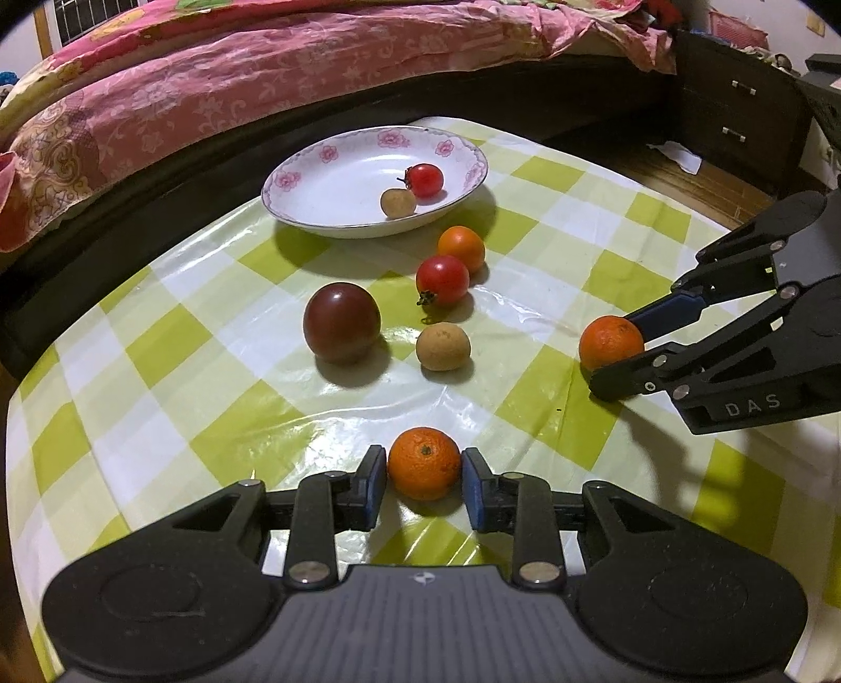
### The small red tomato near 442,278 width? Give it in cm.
3.0 centimetres.

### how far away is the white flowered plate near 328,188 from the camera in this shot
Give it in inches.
12.2 inches.

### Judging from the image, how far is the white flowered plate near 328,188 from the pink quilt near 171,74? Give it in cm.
19.5 centimetres.

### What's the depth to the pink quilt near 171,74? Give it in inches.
8.5 inches.

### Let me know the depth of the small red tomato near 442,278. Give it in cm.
21.1 centimetres.

